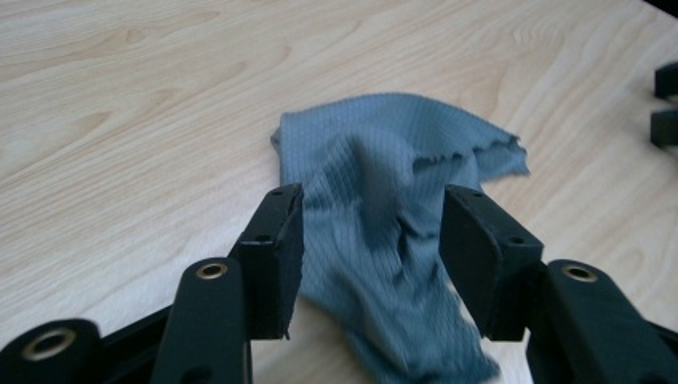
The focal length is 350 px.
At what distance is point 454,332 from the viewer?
12.0cm

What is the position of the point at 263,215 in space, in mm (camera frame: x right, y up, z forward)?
(-18, -6, 84)

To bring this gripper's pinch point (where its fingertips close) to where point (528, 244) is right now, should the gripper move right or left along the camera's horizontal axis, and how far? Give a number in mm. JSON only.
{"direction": "right", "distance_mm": 27}

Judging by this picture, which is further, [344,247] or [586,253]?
[586,253]

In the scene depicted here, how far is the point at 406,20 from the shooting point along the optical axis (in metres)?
0.27

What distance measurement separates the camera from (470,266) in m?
0.08

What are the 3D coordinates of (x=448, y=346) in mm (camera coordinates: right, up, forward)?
(37, -52, 116)

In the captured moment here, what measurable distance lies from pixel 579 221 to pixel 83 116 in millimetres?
270

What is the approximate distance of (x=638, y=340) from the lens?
5.0 centimetres

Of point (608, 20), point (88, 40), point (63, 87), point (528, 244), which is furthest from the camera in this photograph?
point (608, 20)

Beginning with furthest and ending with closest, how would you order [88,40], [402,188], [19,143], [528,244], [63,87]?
[88,40]
[63,87]
[19,143]
[402,188]
[528,244]

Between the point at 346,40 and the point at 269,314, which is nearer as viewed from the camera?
the point at 269,314

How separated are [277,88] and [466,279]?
0.17 meters

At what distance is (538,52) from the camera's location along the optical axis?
0.27 metres

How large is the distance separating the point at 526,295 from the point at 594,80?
0.26m

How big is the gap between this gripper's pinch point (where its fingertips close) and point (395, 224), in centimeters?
3.3

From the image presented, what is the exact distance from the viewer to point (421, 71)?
235mm

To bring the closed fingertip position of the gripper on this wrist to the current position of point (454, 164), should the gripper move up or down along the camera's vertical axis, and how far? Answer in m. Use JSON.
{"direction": "up", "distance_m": 0.021}

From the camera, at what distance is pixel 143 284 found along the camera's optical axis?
0.14 metres

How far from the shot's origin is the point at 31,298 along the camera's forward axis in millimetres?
133

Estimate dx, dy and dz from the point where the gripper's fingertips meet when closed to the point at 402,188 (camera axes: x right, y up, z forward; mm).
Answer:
(14, 8, 20)

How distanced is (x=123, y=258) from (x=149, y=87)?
0.10 metres

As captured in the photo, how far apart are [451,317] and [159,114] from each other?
0.18 meters

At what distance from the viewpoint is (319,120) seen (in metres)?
0.19

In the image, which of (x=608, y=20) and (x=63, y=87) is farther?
(x=608, y=20)

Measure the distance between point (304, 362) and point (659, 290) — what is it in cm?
17.3

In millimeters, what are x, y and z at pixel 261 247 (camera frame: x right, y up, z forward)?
(-16, -11, 71)
